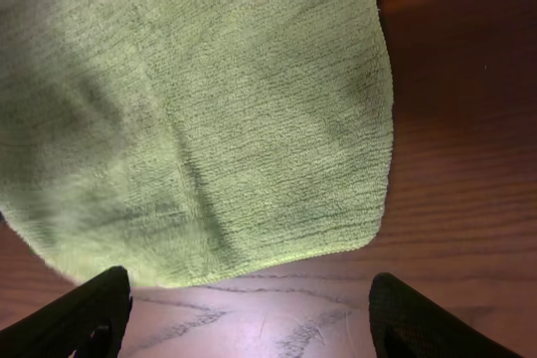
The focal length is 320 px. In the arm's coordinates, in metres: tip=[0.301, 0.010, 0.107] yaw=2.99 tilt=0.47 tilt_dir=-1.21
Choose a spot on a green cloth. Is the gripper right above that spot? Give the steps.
Green cloth: at (184, 124)
Spot straight below the gripper: (289, 232)
Gap right in the picture ≈ -0.074 m
Gap up in the picture ≈ 0.068 m
Picture right, in the arm's axes = (cos(yaw), sin(yaw)) = (cos(2.99), sin(2.99)) = (-0.989, 0.151)
Picture up, in the arm's axes = (-sin(yaw), cos(yaw)) = (-0.151, -0.989)
Move = gap right × picture right + gap up × picture up = -0.074 × (-0.989, 0.151) + 0.068 × (-0.151, -0.989) = (0.063, -0.078) m
Target = tip + move = (0.301, 0.010) + (0.063, -0.078) = (0.364, -0.068) m
Distance to move = √(0.063² + (-0.078)²) = 0.100 m
Lined up (within 0.02 m)? 0.100 ≥ 0.02, so no
